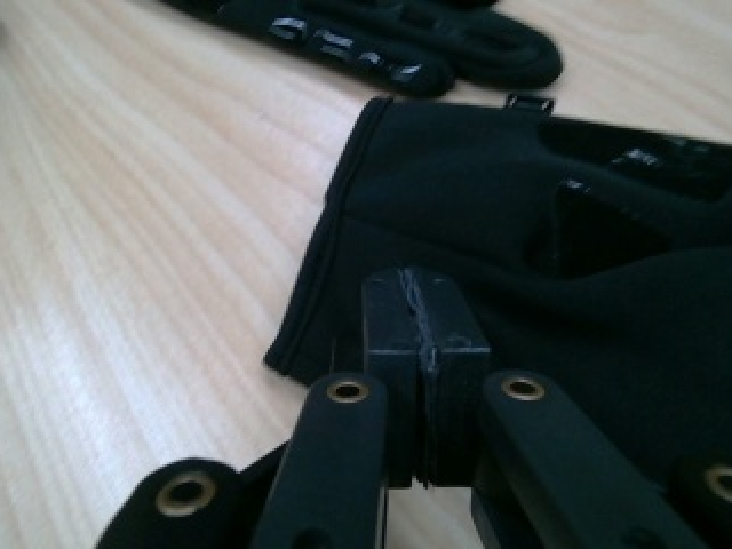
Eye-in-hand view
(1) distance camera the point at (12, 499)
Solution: 10.7 cm
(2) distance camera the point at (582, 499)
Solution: 5.0 cm
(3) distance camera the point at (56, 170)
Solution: 15.3 cm
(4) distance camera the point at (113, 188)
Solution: 14.9 cm
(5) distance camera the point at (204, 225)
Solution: 14.1 cm
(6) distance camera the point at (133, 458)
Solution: 11.0 cm
